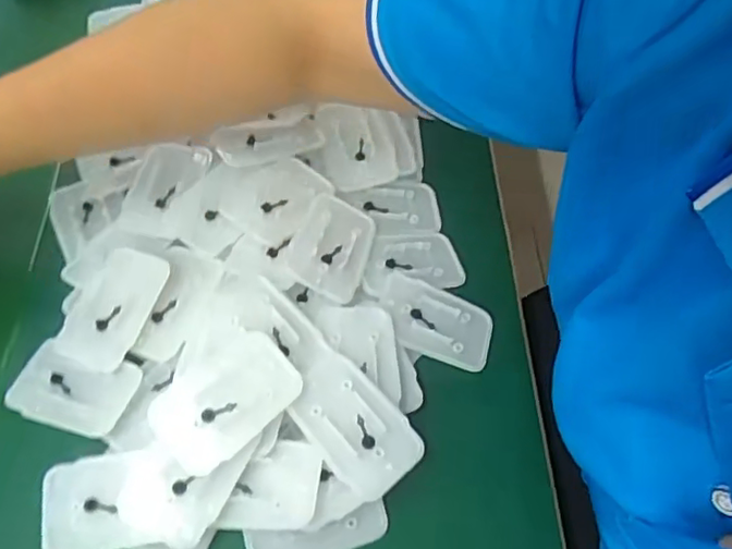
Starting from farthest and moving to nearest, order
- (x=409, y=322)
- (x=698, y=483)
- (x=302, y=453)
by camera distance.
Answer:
(x=409, y=322)
(x=302, y=453)
(x=698, y=483)

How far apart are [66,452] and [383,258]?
7.89 inches

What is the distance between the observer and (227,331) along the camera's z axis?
34.4 cm

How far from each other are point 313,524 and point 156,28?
9.66 inches

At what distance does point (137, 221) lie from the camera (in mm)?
397

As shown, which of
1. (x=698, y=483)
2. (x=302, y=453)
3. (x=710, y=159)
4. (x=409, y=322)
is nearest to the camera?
(x=710, y=159)

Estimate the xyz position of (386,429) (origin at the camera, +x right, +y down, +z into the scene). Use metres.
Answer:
(0.010, 0.077, 0.332)

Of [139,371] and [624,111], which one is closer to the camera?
[624,111]

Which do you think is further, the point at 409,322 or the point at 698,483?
the point at 409,322

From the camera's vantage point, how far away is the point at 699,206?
0.621 feet

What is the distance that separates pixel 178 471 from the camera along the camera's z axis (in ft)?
1.03

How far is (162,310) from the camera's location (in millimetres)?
372

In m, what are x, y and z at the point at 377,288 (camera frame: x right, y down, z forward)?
(0.007, 0.008, 0.383)

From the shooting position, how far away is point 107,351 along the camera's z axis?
0.36 m

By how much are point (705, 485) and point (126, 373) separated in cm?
27.5

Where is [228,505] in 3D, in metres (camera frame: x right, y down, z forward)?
(-0.065, 0.110, 0.315)

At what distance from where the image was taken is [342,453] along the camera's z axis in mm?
324

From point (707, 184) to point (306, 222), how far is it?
241mm

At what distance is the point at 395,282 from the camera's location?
385 mm

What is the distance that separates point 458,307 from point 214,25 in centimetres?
19.9

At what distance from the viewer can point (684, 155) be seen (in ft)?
0.70

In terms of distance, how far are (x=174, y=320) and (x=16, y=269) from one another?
0.423 ft

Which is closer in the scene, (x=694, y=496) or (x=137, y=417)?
(x=694, y=496)
